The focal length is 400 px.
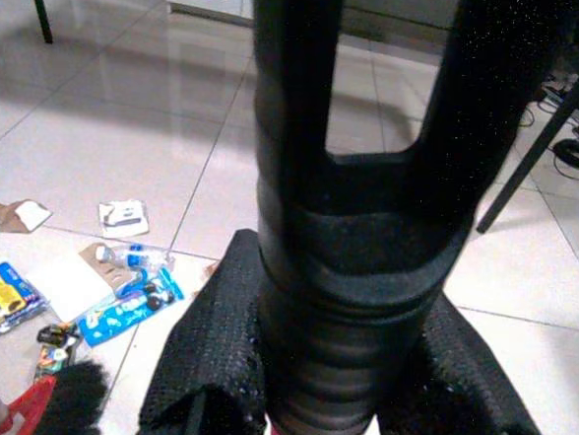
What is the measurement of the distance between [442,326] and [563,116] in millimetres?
983

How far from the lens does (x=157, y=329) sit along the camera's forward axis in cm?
74.3

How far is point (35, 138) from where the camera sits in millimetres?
1034

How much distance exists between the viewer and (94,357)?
689mm

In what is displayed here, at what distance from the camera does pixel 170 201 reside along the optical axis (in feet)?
3.16

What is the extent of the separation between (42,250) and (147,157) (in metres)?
0.36

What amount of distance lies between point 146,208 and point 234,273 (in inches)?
36.44

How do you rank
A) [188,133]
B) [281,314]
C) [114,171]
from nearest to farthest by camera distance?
[281,314], [114,171], [188,133]

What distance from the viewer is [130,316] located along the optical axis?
2.426ft

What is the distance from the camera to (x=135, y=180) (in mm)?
992

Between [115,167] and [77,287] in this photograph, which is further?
[115,167]

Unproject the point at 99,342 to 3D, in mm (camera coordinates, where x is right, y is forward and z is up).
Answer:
(-337, 703, -223)

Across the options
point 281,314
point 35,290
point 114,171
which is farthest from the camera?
point 114,171

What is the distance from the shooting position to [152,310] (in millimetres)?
761

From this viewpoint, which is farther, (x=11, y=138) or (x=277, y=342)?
(x=11, y=138)

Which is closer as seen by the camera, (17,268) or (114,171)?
(17,268)

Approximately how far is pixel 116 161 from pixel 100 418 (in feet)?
2.07

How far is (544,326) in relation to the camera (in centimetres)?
89.9

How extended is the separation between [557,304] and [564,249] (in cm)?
22.0

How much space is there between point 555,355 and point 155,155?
42.08 inches

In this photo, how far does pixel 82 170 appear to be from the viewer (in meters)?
0.98

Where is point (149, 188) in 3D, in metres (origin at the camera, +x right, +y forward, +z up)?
(-0.348, 0.980, 0.070)

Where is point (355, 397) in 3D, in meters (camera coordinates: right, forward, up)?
(0.011, 0.063, -0.029)
